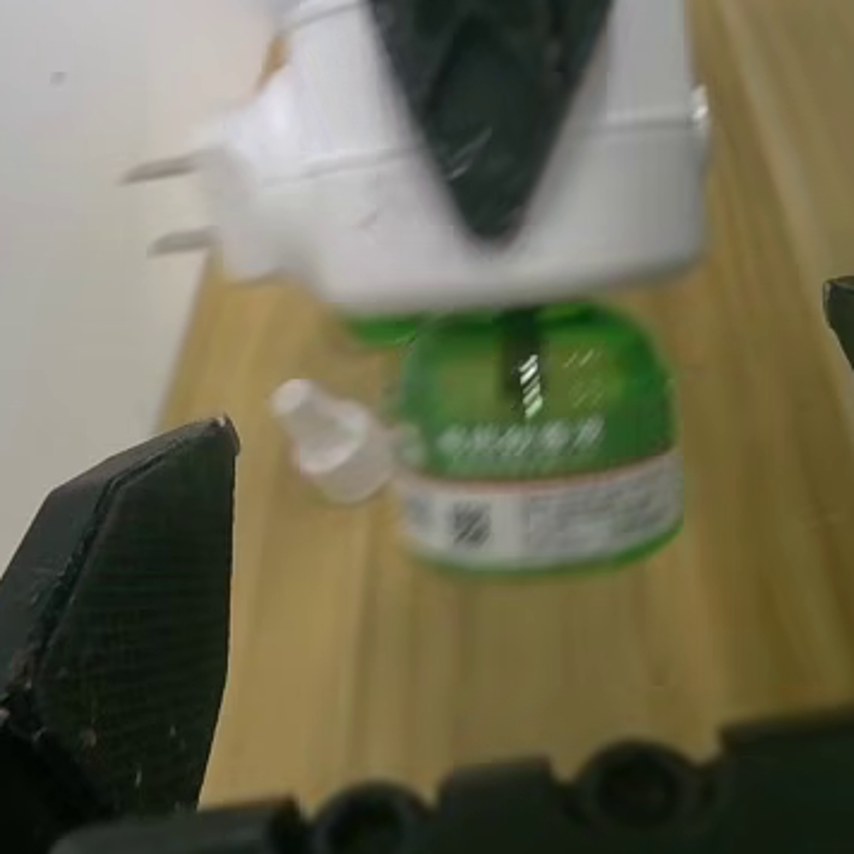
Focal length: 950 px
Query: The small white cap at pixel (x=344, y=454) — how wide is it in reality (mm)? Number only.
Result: 29
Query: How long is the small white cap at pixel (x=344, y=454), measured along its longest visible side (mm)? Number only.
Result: 46
